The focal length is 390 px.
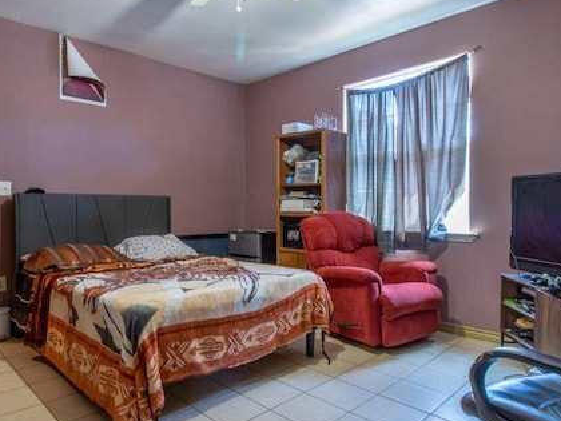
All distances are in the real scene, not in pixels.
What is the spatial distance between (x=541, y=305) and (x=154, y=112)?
3.72m

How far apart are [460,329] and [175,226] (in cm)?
296

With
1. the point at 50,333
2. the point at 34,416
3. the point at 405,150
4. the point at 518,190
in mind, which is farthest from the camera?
the point at 405,150

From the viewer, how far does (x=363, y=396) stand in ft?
7.76

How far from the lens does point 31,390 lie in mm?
2180

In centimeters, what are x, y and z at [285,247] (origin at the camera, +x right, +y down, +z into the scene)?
(2, 40, 421)

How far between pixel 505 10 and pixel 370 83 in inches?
46.5

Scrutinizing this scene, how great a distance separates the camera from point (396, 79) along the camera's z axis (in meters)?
3.95

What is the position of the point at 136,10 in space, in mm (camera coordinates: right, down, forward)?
(-1176, -1629, 3069)

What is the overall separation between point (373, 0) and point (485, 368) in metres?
2.86

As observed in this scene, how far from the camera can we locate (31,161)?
127 inches

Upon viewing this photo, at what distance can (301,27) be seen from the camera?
360cm

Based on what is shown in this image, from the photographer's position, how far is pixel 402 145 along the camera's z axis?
379cm

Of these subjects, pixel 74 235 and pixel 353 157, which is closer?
pixel 74 235

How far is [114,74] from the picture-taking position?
3800 mm

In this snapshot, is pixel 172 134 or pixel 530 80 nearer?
pixel 530 80

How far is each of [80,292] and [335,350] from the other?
1.92m

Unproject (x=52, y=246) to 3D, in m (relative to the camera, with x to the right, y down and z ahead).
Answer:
(-1.94, 0.31, 3.10)

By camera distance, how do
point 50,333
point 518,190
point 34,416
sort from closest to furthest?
point 34,416 < point 50,333 < point 518,190

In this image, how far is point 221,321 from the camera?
2.14 meters

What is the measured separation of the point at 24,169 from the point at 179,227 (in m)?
1.74

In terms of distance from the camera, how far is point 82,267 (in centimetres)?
276

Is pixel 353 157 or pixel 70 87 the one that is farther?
pixel 353 157
